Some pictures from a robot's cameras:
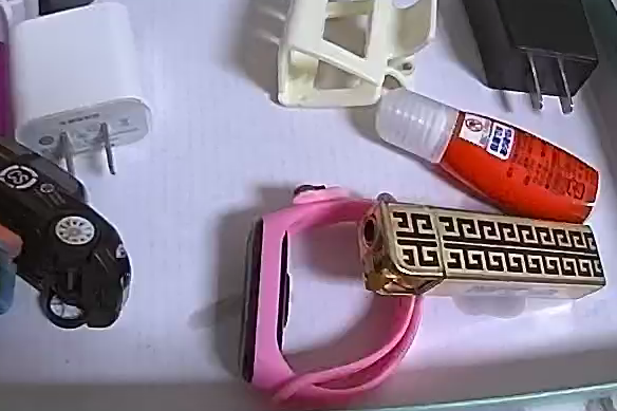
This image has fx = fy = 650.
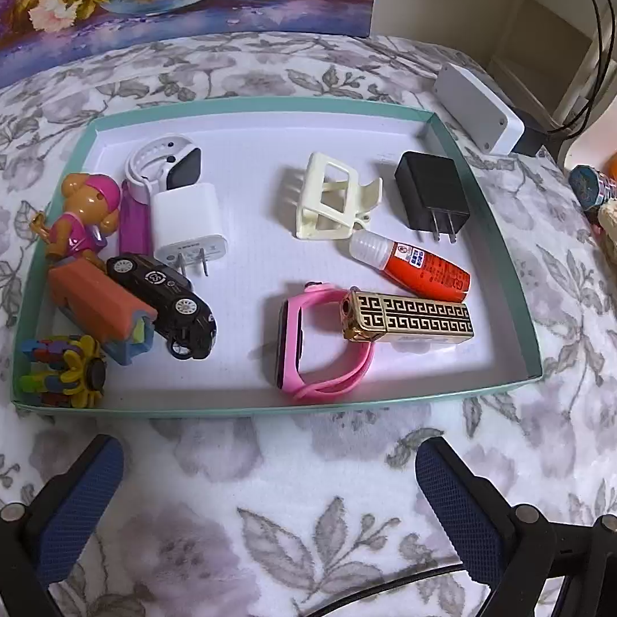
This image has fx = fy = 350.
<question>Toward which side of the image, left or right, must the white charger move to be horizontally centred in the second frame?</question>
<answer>right</answer>
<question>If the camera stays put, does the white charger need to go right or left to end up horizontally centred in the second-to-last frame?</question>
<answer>right</answer>
